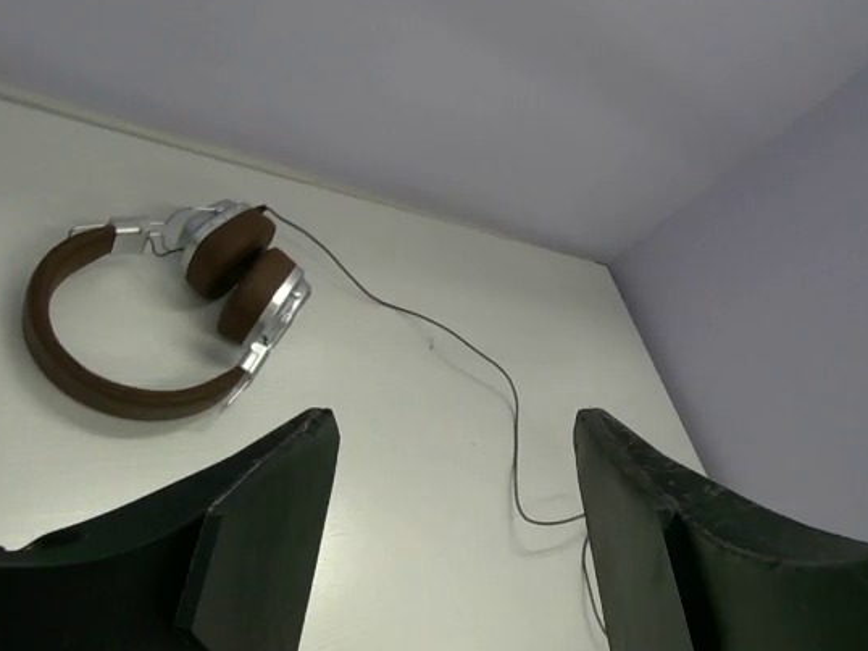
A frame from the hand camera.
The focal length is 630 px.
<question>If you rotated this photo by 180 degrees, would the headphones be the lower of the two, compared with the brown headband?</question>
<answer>yes</answer>
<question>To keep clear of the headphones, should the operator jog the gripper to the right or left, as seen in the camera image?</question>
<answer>right</answer>
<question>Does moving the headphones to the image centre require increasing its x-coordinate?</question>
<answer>yes</answer>
